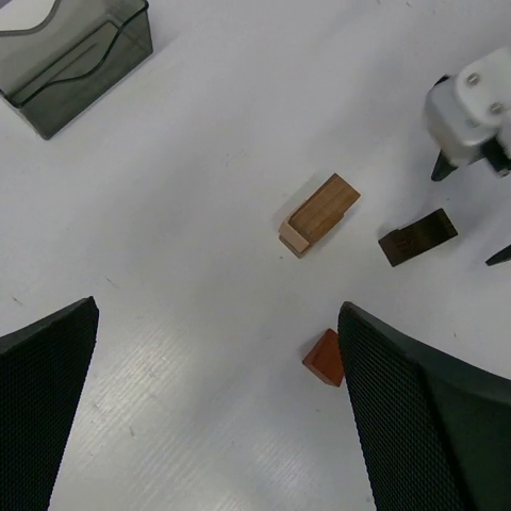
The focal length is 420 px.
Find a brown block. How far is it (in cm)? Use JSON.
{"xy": [302, 229], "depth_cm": 34.8}
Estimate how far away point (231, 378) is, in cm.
37.3
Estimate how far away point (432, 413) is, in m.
0.077
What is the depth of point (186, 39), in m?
0.458
